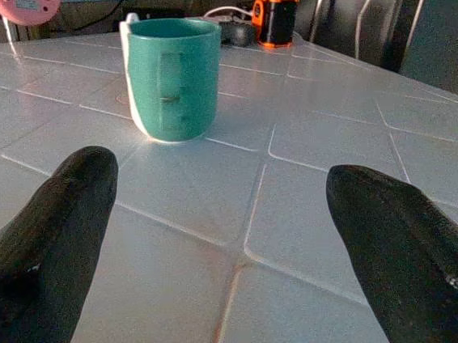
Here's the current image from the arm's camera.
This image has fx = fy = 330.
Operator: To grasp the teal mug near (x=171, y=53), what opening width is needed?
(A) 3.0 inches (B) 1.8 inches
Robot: A
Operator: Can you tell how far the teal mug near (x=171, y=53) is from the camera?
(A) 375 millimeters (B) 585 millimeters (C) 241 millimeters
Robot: C
